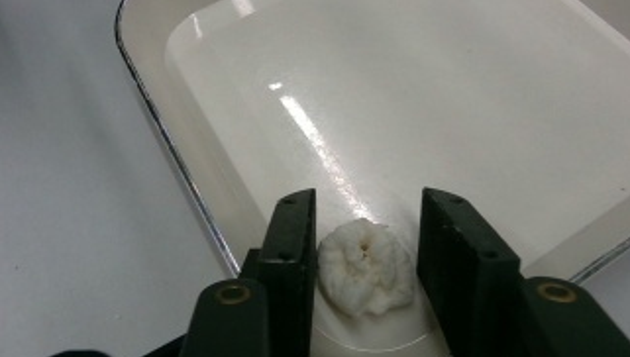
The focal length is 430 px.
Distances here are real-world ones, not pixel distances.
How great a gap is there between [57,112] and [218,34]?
2.34 inches

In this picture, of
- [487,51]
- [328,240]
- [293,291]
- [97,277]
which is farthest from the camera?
[487,51]

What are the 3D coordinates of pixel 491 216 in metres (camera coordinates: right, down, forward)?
(0.048, 0.010, 0.112)

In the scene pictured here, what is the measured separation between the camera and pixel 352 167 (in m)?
0.123

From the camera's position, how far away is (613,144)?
119 mm

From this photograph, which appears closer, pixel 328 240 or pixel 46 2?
pixel 328 240

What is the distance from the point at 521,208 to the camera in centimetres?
11.3

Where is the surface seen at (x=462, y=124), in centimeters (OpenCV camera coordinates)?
(4.4, -1.6, 12.7)

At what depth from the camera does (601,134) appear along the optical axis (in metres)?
0.121

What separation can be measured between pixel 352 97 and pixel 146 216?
0.071 metres

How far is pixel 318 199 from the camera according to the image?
0.394ft

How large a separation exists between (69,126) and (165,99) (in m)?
0.033

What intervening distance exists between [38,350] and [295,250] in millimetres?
84

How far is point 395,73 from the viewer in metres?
0.138

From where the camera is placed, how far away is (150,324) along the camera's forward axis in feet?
0.361

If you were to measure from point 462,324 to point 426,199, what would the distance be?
0.028m

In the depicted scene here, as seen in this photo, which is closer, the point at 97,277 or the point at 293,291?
the point at 293,291

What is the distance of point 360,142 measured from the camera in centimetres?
12.7

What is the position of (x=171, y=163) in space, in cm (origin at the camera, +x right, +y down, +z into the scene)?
(-4.3, -0.4, 13.2)

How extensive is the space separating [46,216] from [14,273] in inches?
0.69

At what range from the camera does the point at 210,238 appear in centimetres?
12.0

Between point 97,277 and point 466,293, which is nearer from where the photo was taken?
point 466,293

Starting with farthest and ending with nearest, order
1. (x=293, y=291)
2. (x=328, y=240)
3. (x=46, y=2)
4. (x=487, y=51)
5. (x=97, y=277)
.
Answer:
(x=46, y=2), (x=487, y=51), (x=97, y=277), (x=328, y=240), (x=293, y=291)
